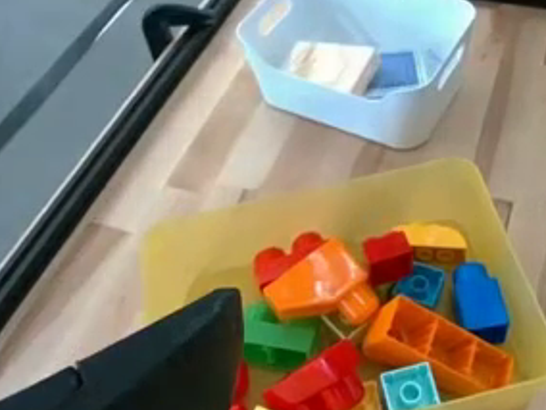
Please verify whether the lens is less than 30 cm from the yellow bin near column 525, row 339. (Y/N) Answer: N.
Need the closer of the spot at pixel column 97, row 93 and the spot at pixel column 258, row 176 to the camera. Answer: spot at pixel column 258, row 176
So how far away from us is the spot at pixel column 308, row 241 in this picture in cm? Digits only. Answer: 48.7
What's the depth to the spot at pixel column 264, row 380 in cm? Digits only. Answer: 45.4
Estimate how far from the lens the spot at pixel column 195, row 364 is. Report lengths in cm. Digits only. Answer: 8.8
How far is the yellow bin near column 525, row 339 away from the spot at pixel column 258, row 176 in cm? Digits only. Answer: 28.4
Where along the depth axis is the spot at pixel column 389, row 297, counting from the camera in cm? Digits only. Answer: 44.9
